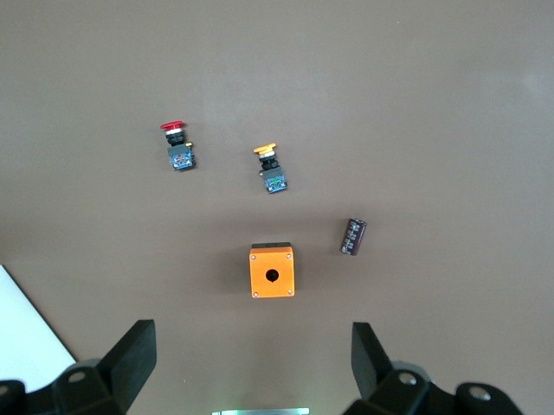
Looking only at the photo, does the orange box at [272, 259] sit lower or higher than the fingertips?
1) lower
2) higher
2
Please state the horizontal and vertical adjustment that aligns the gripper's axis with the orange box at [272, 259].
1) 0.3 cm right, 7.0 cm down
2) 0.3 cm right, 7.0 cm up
1
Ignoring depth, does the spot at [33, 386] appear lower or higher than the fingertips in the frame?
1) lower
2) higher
1
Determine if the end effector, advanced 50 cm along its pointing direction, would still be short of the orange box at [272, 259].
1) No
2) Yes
1
